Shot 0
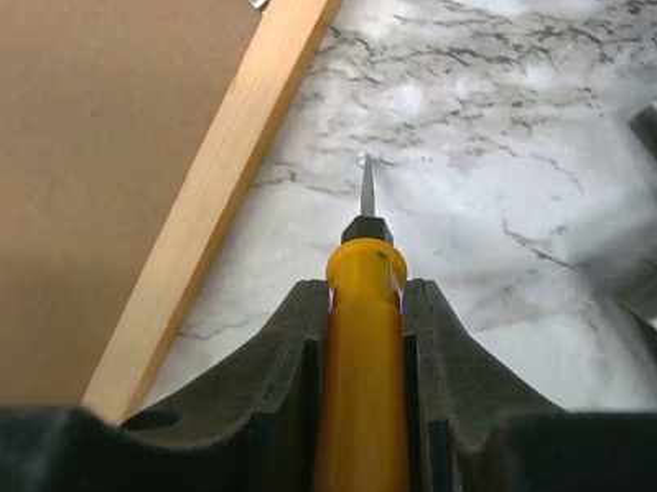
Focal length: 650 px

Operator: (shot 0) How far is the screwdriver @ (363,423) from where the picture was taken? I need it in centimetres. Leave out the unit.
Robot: 10.3
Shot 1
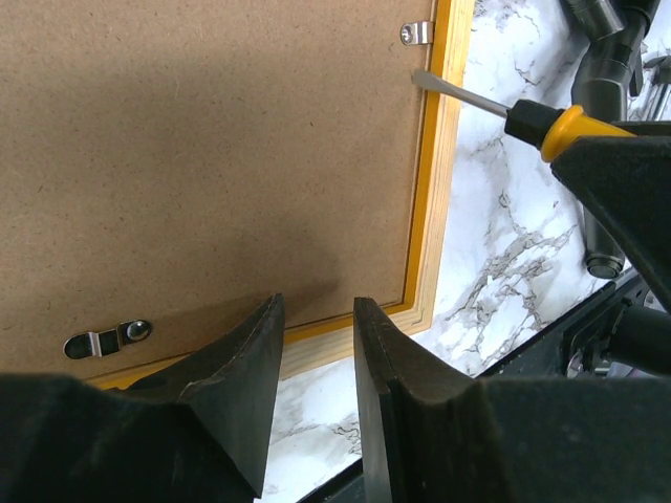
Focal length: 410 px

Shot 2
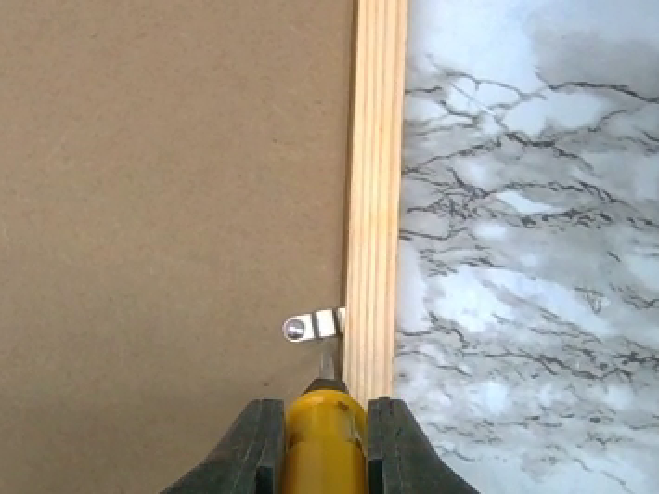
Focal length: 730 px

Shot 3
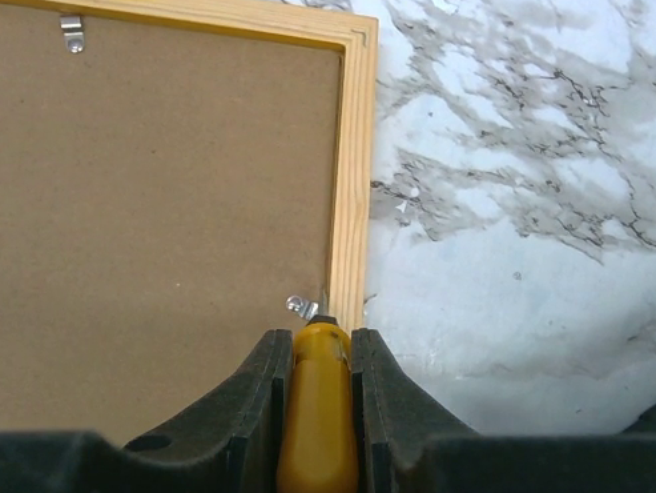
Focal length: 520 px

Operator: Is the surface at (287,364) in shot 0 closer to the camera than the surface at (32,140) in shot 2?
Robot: Yes
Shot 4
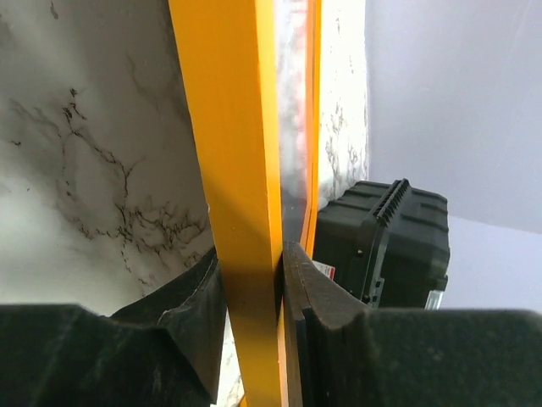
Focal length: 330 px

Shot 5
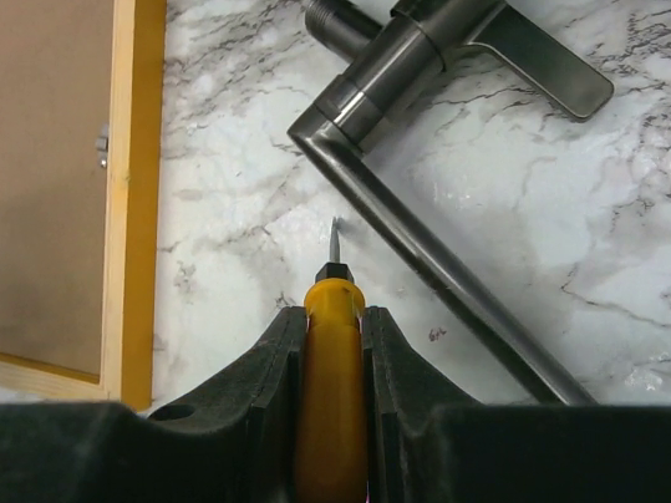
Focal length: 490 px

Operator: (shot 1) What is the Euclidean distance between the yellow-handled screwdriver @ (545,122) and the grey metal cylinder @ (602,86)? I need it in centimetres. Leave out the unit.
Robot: 12.8
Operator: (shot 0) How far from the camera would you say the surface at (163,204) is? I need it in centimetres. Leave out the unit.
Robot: 21.1
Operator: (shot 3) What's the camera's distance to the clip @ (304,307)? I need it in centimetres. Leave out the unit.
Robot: 22.4
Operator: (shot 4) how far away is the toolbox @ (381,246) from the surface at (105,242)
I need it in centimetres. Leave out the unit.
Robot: 35.7
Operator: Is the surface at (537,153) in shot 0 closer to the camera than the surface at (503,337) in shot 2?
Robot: Yes
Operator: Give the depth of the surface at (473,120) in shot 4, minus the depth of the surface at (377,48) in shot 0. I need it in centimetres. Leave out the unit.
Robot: 48.5
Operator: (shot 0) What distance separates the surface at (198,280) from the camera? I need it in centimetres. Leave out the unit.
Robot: 22.0
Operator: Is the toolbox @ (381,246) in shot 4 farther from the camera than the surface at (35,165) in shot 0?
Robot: Yes
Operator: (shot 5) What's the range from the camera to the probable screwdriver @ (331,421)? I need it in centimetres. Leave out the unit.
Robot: 10.0
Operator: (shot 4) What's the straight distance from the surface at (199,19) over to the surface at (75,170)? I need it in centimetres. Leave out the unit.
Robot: 12.5
